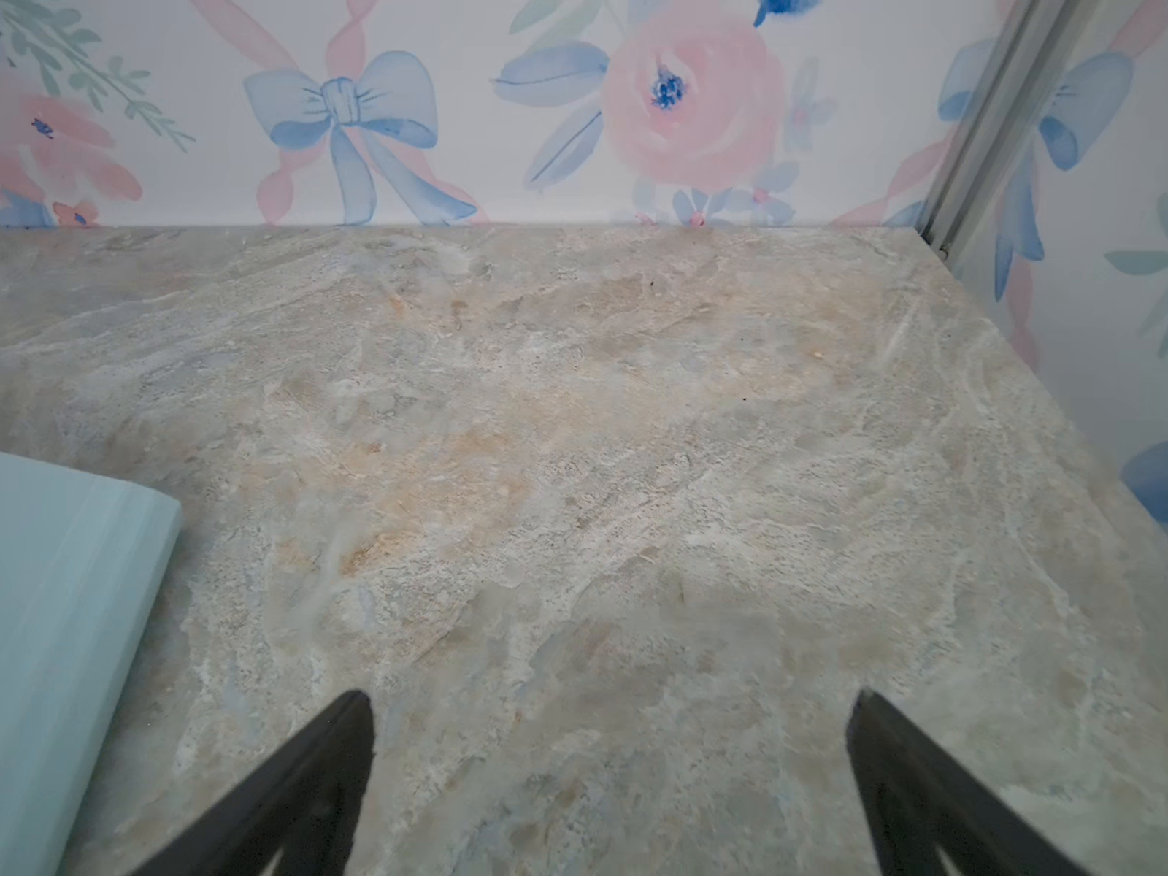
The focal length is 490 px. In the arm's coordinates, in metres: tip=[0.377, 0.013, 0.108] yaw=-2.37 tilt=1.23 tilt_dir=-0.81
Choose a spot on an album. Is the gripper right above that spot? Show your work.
Album: at (39, 606)
Spot straight below the gripper: (617, 811)
Gap right in the image ≈ -0.210 m
Gap up in the image ≈ 0.051 m
Image right, in the arm's axes = (cos(yaw), sin(yaw)) = (cos(-2.37), sin(-2.37)) = (-0.717, -0.697)
Image up, in the arm's axes = (-sin(yaw), cos(yaw)) = (0.697, -0.717)
Move = gap right * image right + gap up * image up = -0.210 * (-0.717, -0.697) + 0.051 * (0.697, -0.717) = (0.186, 0.110) m
Goal = tip + move = (0.377, 0.013) + (0.186, 0.110) = (0.563, 0.123) m
Distance to move = sqrt(0.186^2 + 0.110^2) = 0.216 m
Lined up (within 0.02 m)? 0.216 >= 0.02, so no
